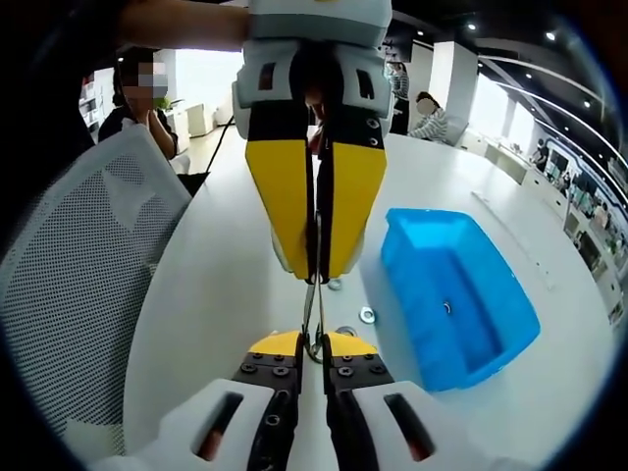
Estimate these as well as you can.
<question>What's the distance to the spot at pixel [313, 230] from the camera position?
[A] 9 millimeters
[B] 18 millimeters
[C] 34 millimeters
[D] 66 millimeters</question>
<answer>D</answer>
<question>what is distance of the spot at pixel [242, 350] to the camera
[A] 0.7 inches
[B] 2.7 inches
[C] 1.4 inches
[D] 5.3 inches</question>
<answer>D</answer>
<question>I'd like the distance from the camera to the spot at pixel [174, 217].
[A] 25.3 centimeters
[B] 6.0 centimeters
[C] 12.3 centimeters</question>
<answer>A</answer>
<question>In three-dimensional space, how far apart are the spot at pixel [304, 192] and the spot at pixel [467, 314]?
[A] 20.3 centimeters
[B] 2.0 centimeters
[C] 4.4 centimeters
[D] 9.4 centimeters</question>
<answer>A</answer>
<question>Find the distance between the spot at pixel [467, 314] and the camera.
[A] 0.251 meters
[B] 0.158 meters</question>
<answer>B</answer>
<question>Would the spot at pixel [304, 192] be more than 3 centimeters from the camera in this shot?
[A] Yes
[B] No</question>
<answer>A</answer>
